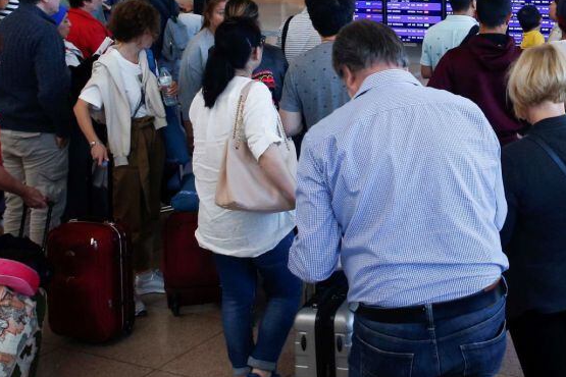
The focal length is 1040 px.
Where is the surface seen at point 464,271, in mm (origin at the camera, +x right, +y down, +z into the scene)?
(453, 208, 2590)

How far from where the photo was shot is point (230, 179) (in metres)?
3.93

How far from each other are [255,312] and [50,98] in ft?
4.97

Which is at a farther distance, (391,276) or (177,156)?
(177,156)

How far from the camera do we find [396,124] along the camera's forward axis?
8.41ft

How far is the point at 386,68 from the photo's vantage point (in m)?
2.76

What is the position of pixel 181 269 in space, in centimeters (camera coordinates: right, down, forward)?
(-51, 40, 533)

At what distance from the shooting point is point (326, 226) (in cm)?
267

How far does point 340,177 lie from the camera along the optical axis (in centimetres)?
261

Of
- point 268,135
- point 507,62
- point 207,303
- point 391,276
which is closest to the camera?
point 391,276

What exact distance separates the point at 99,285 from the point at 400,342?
8.49 ft

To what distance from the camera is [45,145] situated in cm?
562

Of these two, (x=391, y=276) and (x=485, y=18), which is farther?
(x=485, y=18)

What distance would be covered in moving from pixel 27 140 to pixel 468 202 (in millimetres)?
3529

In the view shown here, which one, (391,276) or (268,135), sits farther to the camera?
(268,135)

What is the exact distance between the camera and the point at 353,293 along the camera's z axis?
267 cm

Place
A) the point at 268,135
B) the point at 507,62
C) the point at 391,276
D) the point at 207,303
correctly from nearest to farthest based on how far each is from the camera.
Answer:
the point at 391,276
the point at 268,135
the point at 507,62
the point at 207,303

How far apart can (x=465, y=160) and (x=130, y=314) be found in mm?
2885

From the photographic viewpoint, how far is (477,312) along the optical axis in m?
2.63

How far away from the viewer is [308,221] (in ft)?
8.74

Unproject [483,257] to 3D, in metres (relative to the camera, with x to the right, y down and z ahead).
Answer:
(0.51, 0.17, 2.61)

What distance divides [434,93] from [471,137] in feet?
0.49

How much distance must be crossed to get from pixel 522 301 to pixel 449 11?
5281 millimetres
